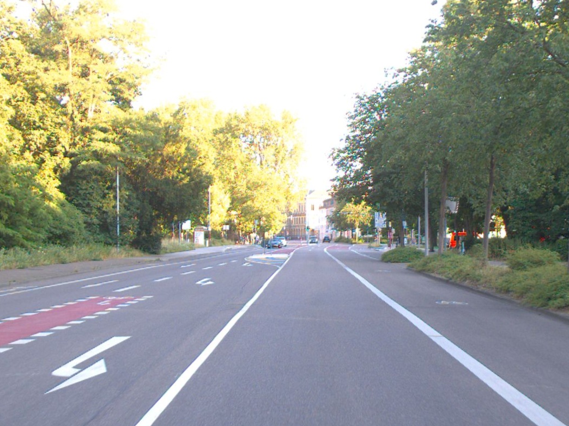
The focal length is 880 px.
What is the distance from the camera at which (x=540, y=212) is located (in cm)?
5431

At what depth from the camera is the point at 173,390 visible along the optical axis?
8.61 metres

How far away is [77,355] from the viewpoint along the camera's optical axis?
37.6 ft

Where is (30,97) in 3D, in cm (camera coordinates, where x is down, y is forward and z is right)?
(-751, 6137, -1733)

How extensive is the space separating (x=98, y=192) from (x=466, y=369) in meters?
56.5

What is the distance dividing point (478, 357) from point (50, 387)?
206 inches

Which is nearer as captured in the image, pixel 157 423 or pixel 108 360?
pixel 157 423

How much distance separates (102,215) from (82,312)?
47.9 meters

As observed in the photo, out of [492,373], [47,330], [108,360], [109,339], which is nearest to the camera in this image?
[492,373]

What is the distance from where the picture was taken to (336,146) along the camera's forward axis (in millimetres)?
62749

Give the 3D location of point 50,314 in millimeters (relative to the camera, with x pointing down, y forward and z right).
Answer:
(1923, 17733, -4645)

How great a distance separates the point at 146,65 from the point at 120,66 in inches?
77.3

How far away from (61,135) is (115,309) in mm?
44929

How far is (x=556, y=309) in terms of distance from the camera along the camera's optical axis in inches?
704

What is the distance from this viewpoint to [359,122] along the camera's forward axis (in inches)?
2402

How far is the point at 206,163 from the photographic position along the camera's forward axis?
74717 mm

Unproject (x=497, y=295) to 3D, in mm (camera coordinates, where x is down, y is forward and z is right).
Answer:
(2099, 23280, 5708)

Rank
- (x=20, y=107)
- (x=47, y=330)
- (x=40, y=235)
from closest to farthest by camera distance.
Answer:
(x=47, y=330), (x=40, y=235), (x=20, y=107)

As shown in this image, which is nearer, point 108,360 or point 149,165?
point 108,360

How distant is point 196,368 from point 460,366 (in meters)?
3.08

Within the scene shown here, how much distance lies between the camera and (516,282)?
21952mm

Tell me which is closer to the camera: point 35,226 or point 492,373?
point 492,373

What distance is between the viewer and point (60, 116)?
6246 centimetres
